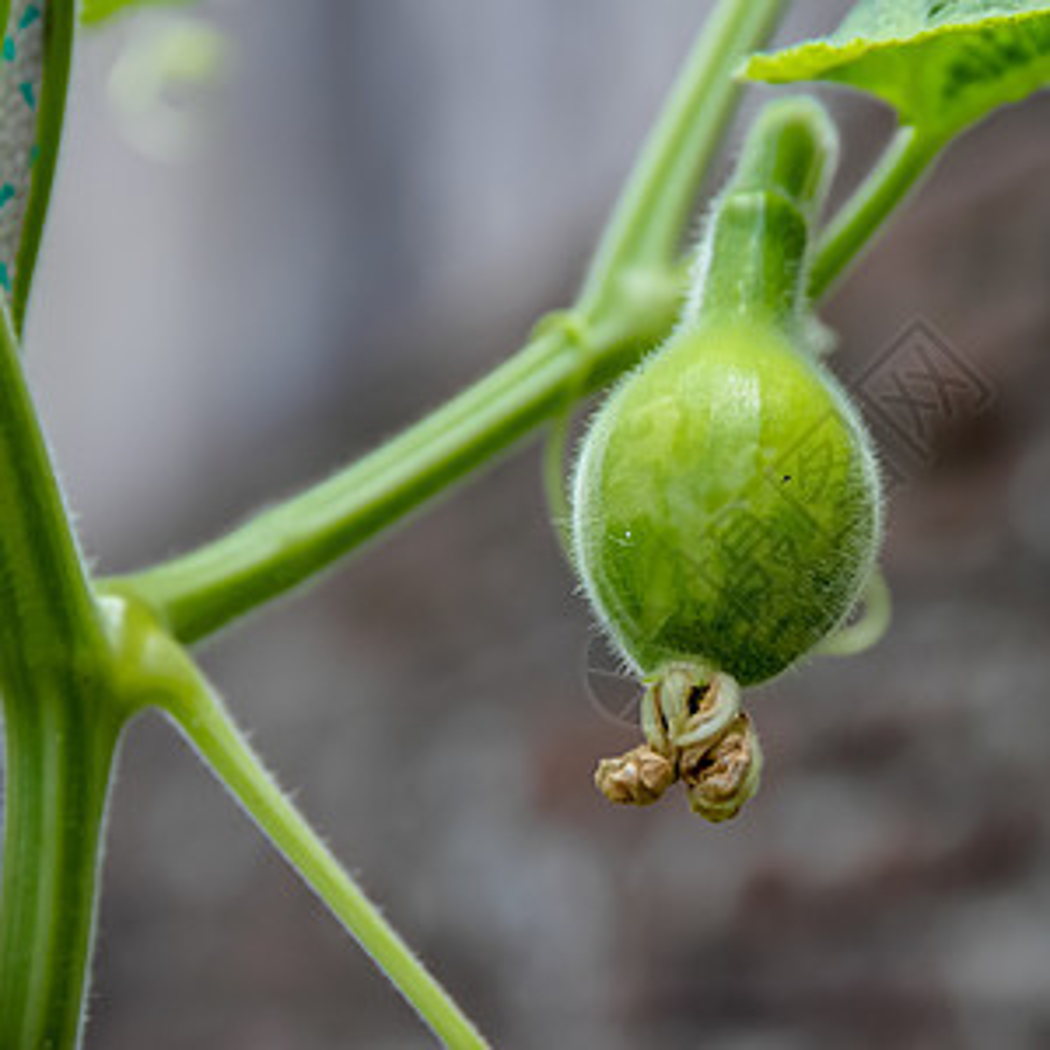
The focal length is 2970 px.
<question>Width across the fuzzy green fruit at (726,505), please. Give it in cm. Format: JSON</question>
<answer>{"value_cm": 3.6}</answer>
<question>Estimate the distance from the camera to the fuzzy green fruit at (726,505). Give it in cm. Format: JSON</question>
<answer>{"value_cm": 34.0}</answer>
